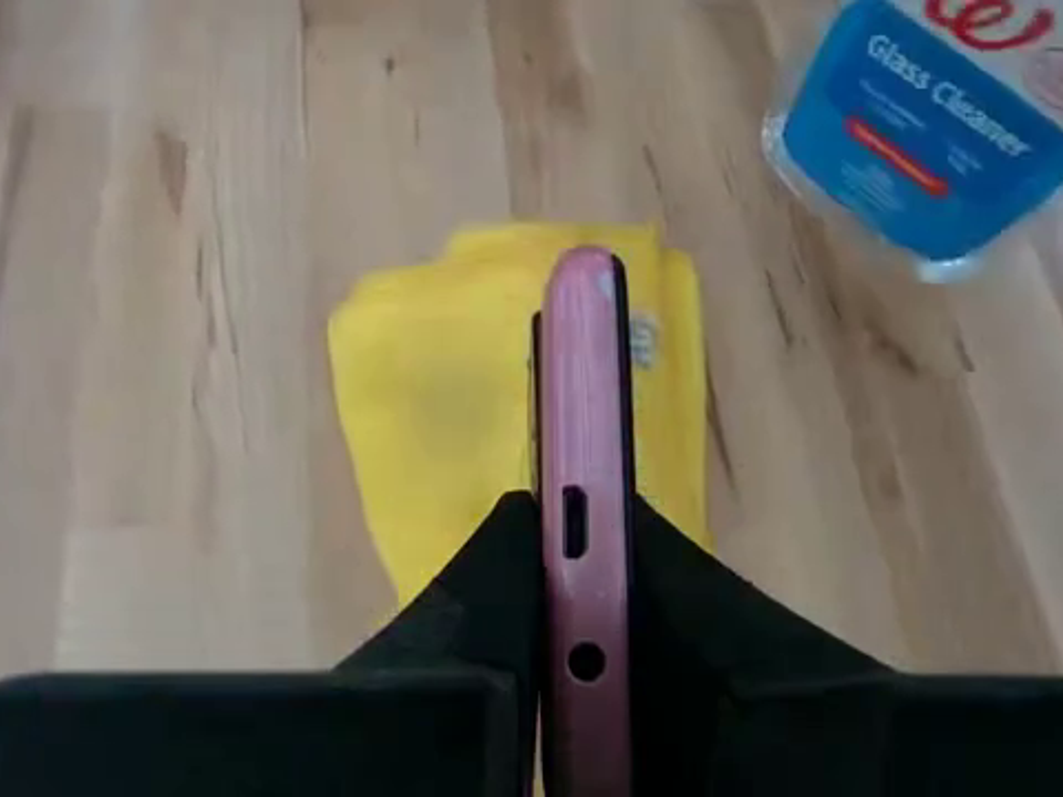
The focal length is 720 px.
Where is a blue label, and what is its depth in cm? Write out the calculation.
Pixel: (920, 142)
Edges: (813, 62), (1020, 217)
Size in the image = sqrt((1020 - 813)^2 + (217 - 62)^2) = 259 px
True size: about 8.9 cm
Depth = focal length * true size / size in the image = 720 * 8.9 / 259 = 24.7 cm
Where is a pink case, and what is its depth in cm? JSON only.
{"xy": [581, 346], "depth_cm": 8.8}
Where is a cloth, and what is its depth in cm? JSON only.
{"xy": [428, 330], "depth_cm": 25.6}
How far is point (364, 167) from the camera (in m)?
0.314
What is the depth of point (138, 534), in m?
0.259
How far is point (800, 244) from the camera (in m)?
0.303
